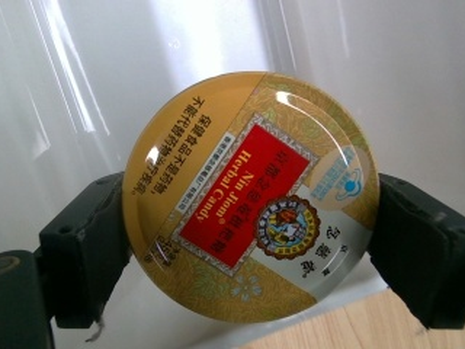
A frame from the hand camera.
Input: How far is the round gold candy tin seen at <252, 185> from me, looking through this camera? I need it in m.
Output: 0.080 meters
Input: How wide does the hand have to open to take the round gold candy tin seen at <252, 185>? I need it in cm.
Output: 6.6 centimeters
